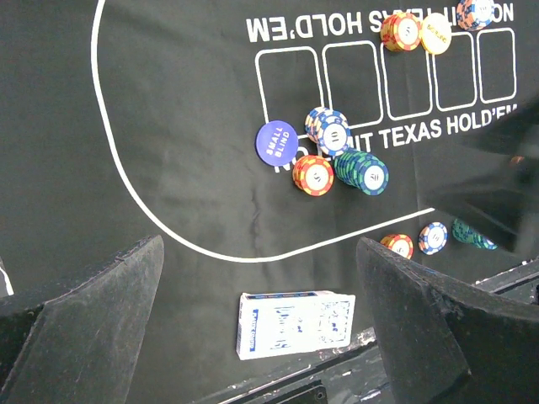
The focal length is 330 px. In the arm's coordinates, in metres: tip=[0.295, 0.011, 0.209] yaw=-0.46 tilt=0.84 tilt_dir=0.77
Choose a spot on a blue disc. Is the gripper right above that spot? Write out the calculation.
Blue disc: pixel (278, 143)
Where the gripper would land: (192, 205)
Offset right in the image ≈ 0.089 m
Offset up in the image ≈ 0.064 m
Image right, in the arm's axes = (cos(yaw), sin(yaw)) = (cos(-0.46), sin(-0.46)) = (0.896, -0.444)
Image up, in the arm's axes = (-sin(yaw), cos(yaw)) = (0.444, 0.896)
Move = offset right * image right + offset up * image up = 0.089 * (0.896, -0.444) + 0.064 * (0.444, 0.896) = (0.108, 0.018) m
Target = tip + move = (0.295, 0.011) + (0.108, 0.018) = (0.403, 0.029) m
Length of the move = sqrt(0.108^2 + 0.018^2) = 0.109 m
Lined up (within 0.02 m)? 0.109 >= 0.02, so no
